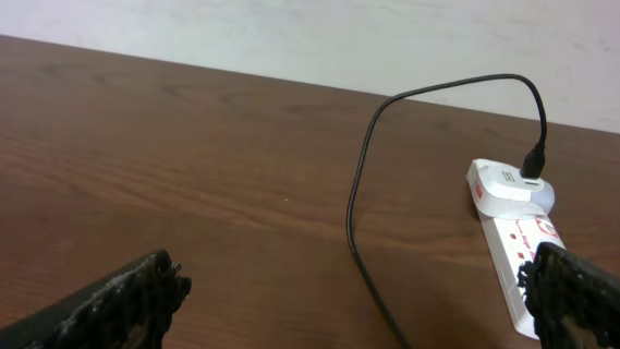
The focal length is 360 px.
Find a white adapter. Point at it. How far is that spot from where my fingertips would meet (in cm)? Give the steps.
Where the fingertips would meet: at (344, 280), depth ~ 9.5 cm
White adapter: at (514, 200), depth ~ 32.9 cm
Forward = object depth - fingertip depth = 32.9 - 9.5 = 23.4 cm
Right of the fingertips ~ 15.8 cm
Down from the fingertips ~ 1.1 cm
Distance = sqrt(forward**2 + right**2 + down**2) = sqrt(23.4**2 + 15.8**2 + 1.1**2) = 28.3 cm
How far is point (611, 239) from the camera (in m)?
0.368
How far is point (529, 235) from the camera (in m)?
0.313
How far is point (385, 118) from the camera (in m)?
0.532
